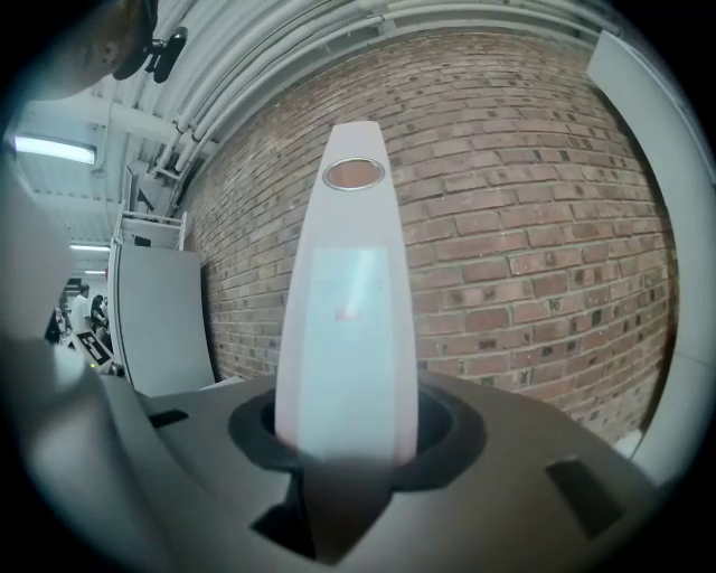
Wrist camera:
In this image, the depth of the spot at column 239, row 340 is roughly 73.5cm.
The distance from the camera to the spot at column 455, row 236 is 37.4cm.
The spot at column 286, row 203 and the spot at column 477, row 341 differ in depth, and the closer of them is the spot at column 477, row 341.
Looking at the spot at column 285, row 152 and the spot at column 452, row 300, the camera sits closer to the spot at column 452, row 300.
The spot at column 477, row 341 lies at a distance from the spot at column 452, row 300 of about 12.2cm.
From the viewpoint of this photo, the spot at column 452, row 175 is 36.9cm away.
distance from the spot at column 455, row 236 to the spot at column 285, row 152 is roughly 77.8cm
